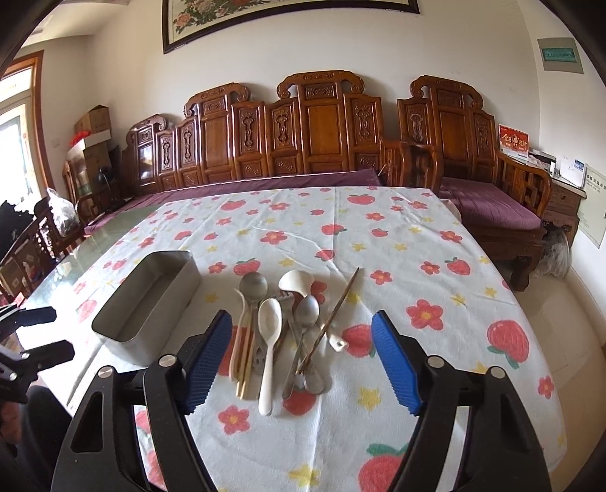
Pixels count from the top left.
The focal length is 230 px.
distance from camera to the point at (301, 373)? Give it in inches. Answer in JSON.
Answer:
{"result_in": 9.2}
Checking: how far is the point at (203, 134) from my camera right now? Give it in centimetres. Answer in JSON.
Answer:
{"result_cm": 134.0}
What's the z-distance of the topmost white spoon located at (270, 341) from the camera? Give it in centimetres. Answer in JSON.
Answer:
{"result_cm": 27.6}
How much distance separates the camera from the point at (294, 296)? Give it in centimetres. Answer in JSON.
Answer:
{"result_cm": 31.9}
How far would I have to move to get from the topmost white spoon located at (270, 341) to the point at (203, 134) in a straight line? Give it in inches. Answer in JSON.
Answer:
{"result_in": 61.0}
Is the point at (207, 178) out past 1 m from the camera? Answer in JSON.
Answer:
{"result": true}
